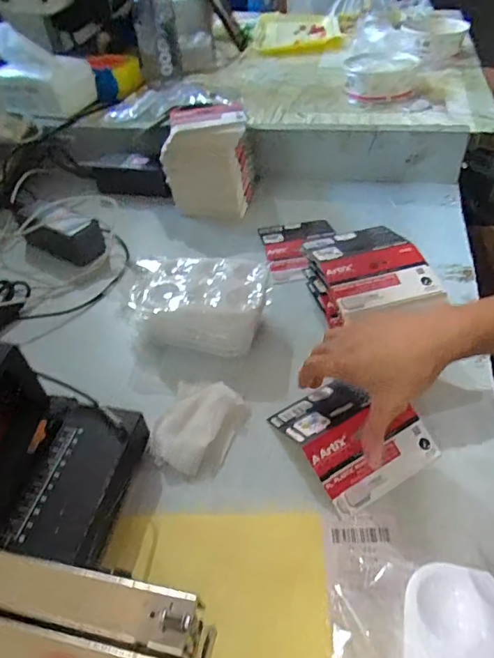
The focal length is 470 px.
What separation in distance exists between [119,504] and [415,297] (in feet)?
1.049

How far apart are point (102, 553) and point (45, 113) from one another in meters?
0.783

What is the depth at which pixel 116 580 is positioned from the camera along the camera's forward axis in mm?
245

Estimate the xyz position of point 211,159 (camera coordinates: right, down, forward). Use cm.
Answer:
(-5.1, -23.9, 65.7)

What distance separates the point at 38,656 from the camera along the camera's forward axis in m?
0.224

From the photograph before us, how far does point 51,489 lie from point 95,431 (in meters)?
0.057

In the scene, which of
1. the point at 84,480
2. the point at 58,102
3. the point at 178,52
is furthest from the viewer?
the point at 178,52

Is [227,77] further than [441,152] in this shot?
Yes

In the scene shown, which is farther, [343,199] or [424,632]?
[343,199]

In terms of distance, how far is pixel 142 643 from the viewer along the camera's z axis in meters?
0.222

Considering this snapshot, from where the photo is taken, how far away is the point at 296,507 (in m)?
0.378

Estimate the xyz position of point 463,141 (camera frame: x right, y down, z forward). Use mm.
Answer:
(312, -269, 669)

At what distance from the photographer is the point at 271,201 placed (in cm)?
71.3

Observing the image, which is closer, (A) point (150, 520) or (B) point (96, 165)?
(A) point (150, 520)

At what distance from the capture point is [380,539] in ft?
1.168

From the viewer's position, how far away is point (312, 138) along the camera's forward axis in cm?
72.1

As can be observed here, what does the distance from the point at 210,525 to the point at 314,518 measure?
3.30 inches

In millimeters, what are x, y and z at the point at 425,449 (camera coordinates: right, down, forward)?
(154, 104, 401)

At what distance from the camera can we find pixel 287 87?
2.851 ft

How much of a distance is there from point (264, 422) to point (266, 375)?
0.178 feet

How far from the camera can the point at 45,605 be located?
24.1 centimetres

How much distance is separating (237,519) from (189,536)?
40 mm

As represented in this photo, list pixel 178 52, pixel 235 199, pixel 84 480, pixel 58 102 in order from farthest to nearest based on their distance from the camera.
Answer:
pixel 178 52 → pixel 58 102 → pixel 235 199 → pixel 84 480
